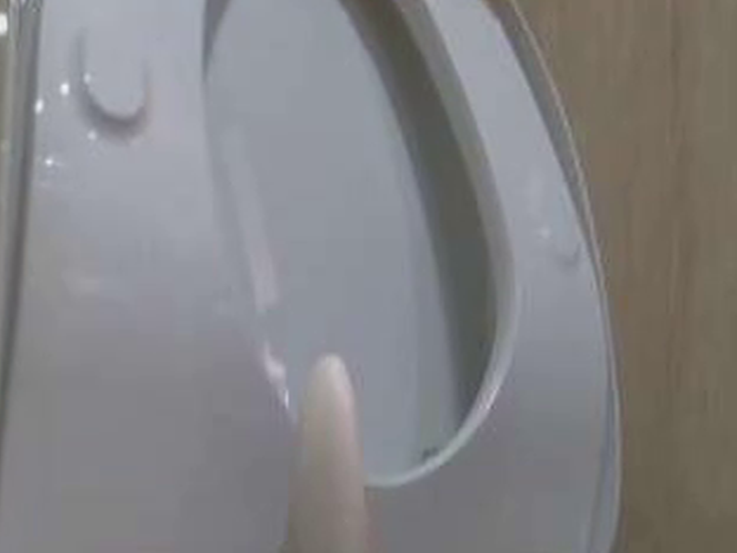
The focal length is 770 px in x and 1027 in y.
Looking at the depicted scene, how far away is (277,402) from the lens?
0.346 m

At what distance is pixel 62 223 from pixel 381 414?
0.240 metres

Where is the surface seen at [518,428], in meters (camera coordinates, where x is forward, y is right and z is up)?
(0.449, 0.085, -0.067)

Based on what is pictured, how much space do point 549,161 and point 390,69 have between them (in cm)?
11.7

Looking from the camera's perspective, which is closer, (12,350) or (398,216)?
(12,350)

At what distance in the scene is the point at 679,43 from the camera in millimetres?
845

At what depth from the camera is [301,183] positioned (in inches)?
18.90

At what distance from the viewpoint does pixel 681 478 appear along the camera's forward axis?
2.542ft

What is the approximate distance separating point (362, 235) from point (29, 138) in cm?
24.3

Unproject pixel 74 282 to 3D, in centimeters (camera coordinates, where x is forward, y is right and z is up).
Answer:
(29.6, -11.8, -0.2)

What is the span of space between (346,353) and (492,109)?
0.507 ft

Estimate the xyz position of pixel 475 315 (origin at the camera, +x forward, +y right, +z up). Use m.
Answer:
(0.505, 0.068, -0.020)

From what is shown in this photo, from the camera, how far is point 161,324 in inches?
12.45

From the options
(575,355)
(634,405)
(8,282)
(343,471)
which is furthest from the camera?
(634,405)

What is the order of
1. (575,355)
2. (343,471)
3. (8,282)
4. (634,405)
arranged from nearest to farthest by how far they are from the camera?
(343,471), (8,282), (575,355), (634,405)

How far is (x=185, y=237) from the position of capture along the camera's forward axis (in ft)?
1.077

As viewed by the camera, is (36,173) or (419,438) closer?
(36,173)

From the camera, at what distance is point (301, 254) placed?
46.9 centimetres

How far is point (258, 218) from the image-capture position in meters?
0.454

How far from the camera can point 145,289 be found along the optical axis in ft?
1.028

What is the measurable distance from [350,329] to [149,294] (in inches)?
7.28

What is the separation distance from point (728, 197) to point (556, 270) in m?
0.374
